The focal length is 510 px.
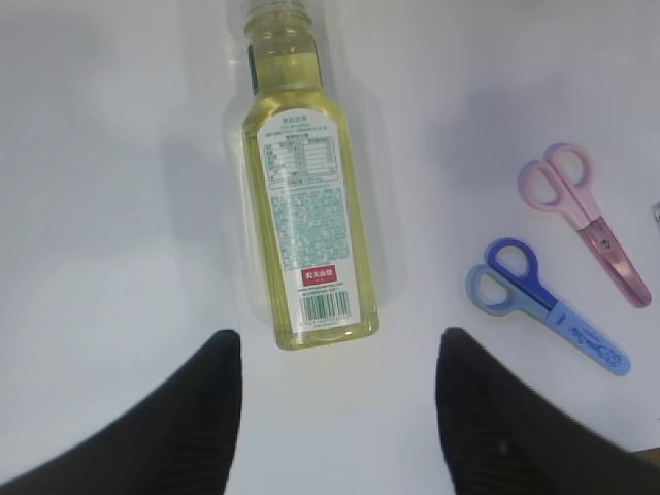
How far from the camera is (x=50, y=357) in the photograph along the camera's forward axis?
0.311 meters

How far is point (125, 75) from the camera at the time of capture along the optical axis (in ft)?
1.058

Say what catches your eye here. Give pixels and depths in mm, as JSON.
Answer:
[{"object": "yellow bottle", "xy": [304, 197], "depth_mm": 267}]

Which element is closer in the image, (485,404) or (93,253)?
(485,404)

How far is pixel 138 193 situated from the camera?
32.0 centimetres

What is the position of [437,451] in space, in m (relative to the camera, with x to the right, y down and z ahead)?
(0.069, 0.141, 0.328)

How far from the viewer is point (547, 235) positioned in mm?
342

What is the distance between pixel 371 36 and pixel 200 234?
17.2cm

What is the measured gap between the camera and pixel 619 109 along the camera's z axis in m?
0.350

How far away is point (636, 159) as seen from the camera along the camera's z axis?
35.0cm

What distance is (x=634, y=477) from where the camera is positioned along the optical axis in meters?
0.064

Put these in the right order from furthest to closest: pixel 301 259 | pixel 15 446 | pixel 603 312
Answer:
pixel 603 312, pixel 15 446, pixel 301 259

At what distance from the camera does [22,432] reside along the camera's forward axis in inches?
12.08

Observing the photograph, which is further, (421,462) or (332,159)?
(421,462)

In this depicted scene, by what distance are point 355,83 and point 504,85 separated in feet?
0.333

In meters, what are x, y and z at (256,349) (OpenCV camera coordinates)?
(-0.047, 0.075, 0.321)

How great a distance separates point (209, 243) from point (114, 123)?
96 mm

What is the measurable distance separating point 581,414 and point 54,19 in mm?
423
